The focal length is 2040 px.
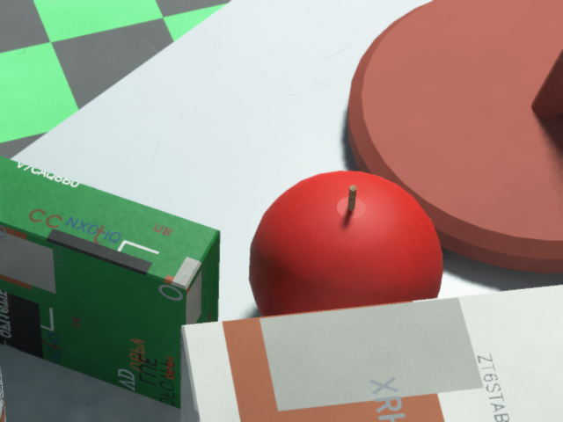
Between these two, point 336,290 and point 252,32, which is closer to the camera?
point 336,290

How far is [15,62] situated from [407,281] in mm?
219

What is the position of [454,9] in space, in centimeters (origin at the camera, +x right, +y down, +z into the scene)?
(7.1, -8.3, 83.4)

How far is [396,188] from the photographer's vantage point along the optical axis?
71.5cm

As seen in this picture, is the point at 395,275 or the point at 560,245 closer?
the point at 395,275

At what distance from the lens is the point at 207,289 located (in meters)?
0.692

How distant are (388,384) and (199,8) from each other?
35.0cm

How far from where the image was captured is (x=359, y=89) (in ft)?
2.634

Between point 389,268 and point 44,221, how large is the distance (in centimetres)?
11.7

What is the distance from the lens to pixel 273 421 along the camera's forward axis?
0.527 metres

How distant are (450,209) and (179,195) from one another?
10.5 cm

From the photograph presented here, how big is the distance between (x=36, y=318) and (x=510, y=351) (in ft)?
0.731

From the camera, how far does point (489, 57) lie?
2.676 feet

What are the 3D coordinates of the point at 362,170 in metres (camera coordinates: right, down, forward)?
(0.031, -0.016, 0.787)

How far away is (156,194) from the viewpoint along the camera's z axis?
785mm

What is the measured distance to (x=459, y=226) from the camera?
75.8cm

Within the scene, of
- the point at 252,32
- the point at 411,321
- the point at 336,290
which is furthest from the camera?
the point at 252,32

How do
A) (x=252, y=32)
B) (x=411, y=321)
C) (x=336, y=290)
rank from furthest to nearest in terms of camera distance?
(x=252, y=32), (x=336, y=290), (x=411, y=321)

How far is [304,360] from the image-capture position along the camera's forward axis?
1.774 ft

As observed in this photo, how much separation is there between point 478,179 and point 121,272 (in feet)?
0.538

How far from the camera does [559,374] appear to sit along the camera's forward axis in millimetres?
541

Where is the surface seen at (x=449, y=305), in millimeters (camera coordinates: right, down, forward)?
(46, 26, 555)
